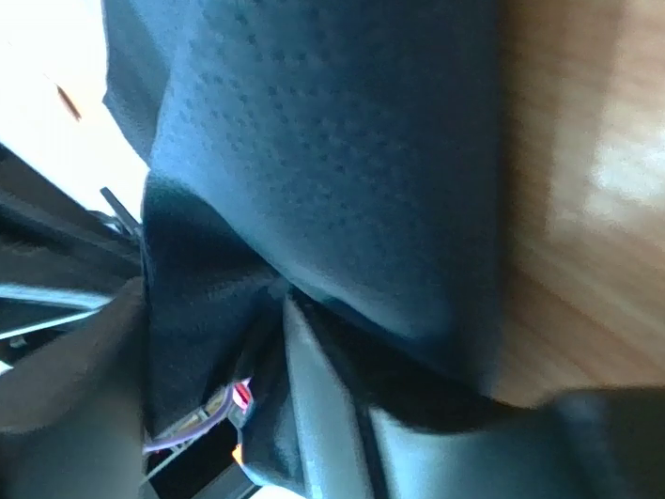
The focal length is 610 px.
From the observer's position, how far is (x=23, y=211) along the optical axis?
5.71 inches

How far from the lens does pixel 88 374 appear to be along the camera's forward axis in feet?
0.270

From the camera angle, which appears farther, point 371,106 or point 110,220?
point 110,220

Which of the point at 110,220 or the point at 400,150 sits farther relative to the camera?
the point at 110,220

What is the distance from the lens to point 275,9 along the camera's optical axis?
0.204 ft

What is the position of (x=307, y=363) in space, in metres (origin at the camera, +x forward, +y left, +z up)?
(0.112, 0.005, -0.021)

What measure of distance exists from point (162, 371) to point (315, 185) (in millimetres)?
65

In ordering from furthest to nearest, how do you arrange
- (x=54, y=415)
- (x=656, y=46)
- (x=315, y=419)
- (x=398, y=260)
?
(x=315, y=419) > (x=398, y=260) > (x=54, y=415) > (x=656, y=46)

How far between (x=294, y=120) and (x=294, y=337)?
62 millimetres

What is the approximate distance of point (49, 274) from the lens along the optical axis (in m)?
0.144

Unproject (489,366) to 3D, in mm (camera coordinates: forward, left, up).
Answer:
(98, -23, -17)

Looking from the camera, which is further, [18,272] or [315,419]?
[18,272]

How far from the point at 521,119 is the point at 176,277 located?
0.271ft

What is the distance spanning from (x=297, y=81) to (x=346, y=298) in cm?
4.7

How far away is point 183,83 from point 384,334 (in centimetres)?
5.5

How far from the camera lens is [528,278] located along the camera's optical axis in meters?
0.074

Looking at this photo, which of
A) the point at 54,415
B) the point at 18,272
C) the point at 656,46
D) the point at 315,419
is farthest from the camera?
the point at 18,272

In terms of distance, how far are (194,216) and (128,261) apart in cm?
5.1

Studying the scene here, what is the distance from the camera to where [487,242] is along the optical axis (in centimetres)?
7.3

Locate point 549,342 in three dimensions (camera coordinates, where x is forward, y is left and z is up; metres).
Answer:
(0.080, -0.026, -0.011)

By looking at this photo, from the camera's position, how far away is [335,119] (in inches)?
2.76

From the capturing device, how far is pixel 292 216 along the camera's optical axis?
91mm

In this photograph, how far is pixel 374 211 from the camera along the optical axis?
8.0 centimetres
